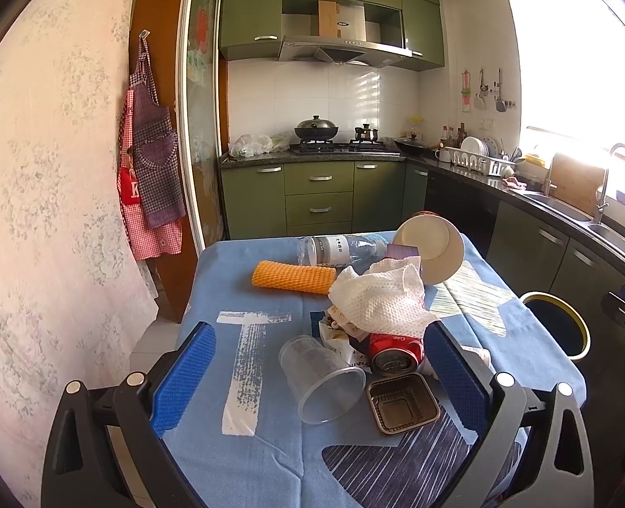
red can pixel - (395, 353)
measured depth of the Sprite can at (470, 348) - Sprite can not visible.
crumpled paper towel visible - Yes.
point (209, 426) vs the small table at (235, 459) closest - The small table at (235, 459).
